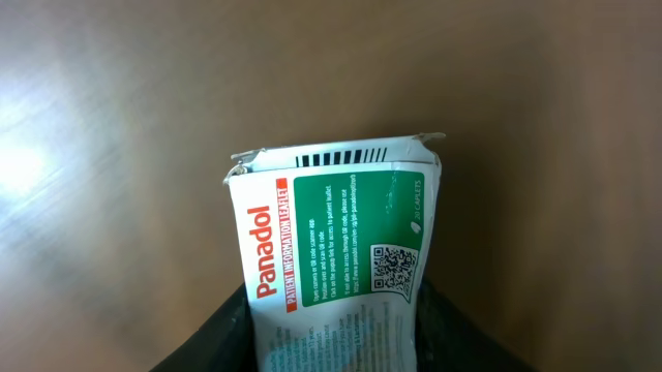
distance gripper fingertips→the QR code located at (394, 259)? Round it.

3 cm

